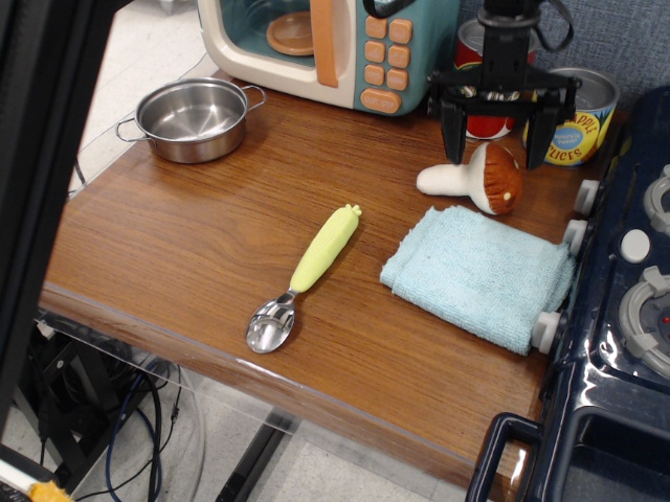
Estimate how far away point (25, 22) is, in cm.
14.4
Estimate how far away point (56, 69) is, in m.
0.15
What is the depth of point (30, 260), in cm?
16.6
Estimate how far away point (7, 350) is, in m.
0.17
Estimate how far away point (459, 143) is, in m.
0.47
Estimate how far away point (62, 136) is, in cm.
15.9
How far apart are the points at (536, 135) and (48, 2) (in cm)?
36.8
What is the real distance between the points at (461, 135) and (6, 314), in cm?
36.0
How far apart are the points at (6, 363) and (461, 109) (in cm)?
35.4
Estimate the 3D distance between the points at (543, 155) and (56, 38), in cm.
37.7
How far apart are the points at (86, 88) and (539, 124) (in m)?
0.35
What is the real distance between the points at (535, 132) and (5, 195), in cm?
37.2
